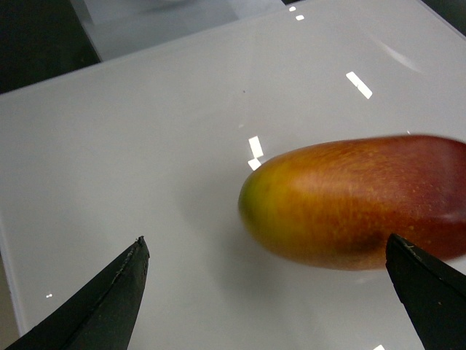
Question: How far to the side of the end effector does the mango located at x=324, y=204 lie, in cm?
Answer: right 2.3

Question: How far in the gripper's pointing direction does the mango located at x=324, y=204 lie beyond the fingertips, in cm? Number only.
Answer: 1.4

